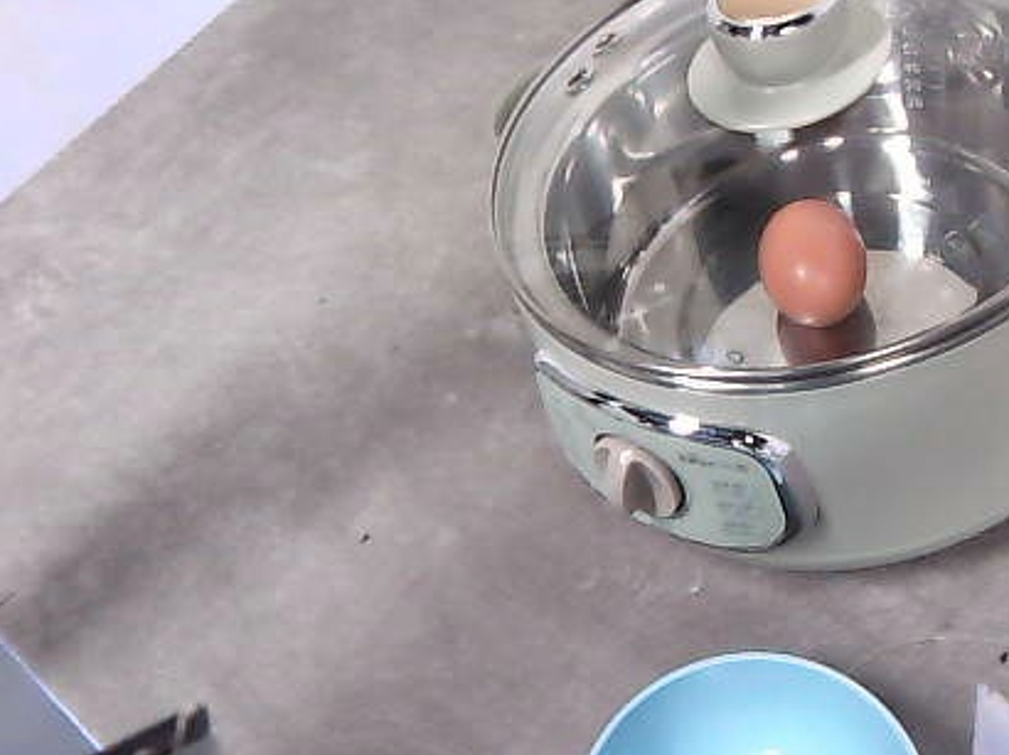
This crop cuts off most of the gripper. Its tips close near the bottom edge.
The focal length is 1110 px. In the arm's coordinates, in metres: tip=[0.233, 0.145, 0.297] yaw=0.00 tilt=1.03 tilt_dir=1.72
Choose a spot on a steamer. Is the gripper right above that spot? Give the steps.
Steamer: pixel (850, 259)
Where the gripper would land: below the image
Offset right in the image ≈ 0.054 m
Offset up in the image ≈ 0.288 m
Image right, in the arm's axes = (cos(yaw), sin(yaw)) = (cos(0.00), sin(0.00)) = (1.000, 0.000)
Image up, in the arm's axes = (-sin(yaw), cos(yaw)) = (0.000, 1.000)
Move = offset right · image right + offset up · image up = 0.054 · (1.000, 0.000) + 0.288 · (0.000, 1.000) = (0.054, 0.288) m
Target = tip + move = (0.233, 0.145) + (0.054, 0.288) = (0.287, 0.433) m
Distance to move = √(0.054² + 0.288²) = 0.293 m
Lined up (within 0.02 m)? 0.293 ≥ 0.02, so no
